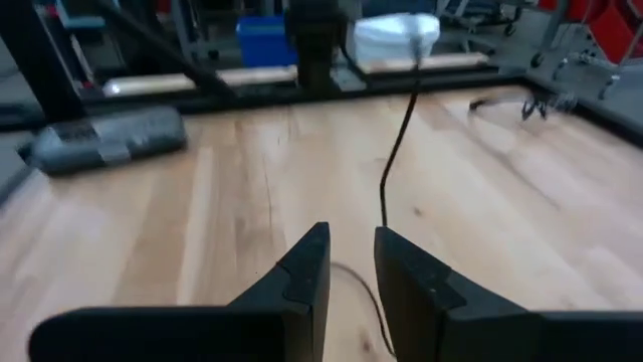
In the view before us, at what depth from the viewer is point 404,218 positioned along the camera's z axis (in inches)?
12.09

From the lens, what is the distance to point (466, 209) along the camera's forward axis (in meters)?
0.317

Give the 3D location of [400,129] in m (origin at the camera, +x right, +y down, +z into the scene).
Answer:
(0.106, -0.073, 0.446)

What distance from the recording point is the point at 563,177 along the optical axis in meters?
0.357

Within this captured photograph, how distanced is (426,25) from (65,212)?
65.56 inches

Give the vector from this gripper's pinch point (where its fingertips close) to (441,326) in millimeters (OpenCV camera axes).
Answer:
(12, 8, -49)

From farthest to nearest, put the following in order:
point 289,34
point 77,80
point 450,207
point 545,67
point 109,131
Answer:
point 545,67, point 77,80, point 289,34, point 109,131, point 450,207

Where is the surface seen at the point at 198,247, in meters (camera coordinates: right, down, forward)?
(-0.108, 0.056, 0.280)

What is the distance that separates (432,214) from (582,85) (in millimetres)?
2979

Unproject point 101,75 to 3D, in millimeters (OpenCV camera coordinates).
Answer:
(-1453, -700, 2116)

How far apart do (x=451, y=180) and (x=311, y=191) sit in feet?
0.500

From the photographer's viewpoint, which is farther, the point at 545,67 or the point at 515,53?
the point at 515,53

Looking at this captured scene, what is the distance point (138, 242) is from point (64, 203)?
112mm

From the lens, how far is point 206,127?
452 mm

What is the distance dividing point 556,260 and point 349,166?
0.698 ft

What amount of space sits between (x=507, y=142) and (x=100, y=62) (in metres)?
2.452

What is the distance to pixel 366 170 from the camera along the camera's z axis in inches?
14.54

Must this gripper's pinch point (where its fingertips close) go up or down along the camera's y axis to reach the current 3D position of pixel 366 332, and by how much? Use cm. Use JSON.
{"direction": "down", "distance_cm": 8.3}

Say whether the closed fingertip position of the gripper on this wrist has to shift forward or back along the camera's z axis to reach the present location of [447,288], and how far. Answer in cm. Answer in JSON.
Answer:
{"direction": "back", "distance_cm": 4.4}

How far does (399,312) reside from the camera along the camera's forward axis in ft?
0.265

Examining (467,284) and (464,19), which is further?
(464,19)

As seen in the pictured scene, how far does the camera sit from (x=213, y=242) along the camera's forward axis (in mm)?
284

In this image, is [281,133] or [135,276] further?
[281,133]

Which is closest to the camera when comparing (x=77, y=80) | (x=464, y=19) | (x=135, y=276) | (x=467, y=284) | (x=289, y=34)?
(x=467, y=284)

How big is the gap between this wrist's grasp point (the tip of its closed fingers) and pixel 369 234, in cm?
18.6

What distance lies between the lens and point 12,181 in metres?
0.355

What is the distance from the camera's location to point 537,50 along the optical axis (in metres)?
3.135
